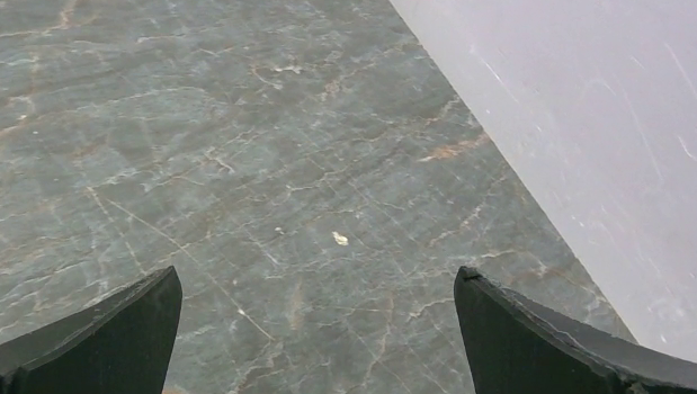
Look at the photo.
Relative to the camera, the spot at x=295, y=208 sits at a depth of 27.7 centimeters.
The depth of the spot at x=338, y=167 is 30.7 centimeters.
From the look of it, the spot at x=223, y=127 is 30.2 centimeters from the camera.
